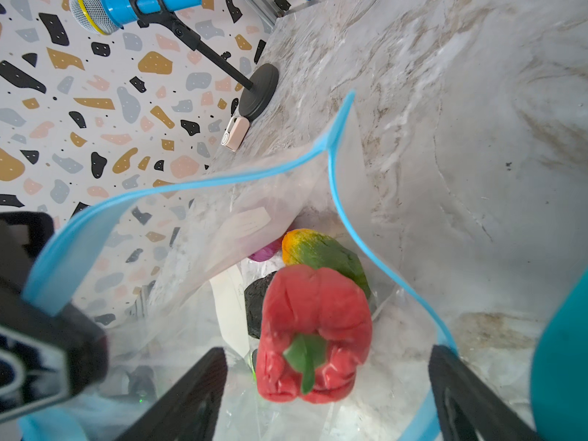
The estimated width of the red pepper located at x=312, y=327 is 5.5 centimetres.
